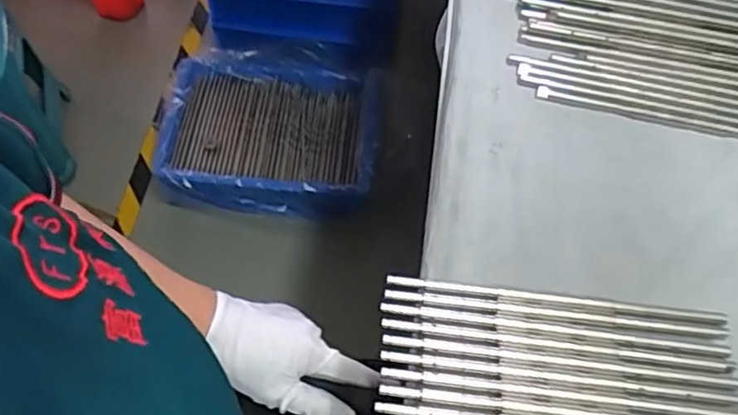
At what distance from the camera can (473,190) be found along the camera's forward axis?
45.5cm

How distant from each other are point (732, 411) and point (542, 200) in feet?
0.562

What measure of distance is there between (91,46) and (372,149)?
32.79 inches

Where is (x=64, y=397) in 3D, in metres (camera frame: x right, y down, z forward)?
(-0.096, 0.060, 0.205)

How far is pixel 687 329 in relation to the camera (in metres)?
0.402

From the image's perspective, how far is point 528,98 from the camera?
0.513m

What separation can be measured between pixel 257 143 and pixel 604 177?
938 millimetres

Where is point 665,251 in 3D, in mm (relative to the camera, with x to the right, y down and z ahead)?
(199, 29, 436)

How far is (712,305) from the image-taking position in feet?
1.353

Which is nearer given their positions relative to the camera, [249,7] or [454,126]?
[454,126]

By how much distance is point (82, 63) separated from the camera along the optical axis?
1.677 metres

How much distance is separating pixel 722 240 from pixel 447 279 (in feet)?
0.644

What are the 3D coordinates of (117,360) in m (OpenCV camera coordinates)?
(-0.089, 0.054, 0.230)

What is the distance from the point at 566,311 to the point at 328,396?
0.591ft

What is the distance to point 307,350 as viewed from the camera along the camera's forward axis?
465 millimetres

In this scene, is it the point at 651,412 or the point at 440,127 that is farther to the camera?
the point at 440,127

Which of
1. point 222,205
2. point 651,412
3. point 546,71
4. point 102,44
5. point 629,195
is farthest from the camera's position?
point 102,44

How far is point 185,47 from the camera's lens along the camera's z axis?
1594 millimetres

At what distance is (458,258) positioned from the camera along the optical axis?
1.388ft

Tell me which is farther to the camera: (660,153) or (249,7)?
(249,7)

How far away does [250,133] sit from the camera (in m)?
1.317

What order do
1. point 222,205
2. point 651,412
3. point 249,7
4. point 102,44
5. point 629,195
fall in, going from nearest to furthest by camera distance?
point 651,412
point 629,195
point 222,205
point 249,7
point 102,44
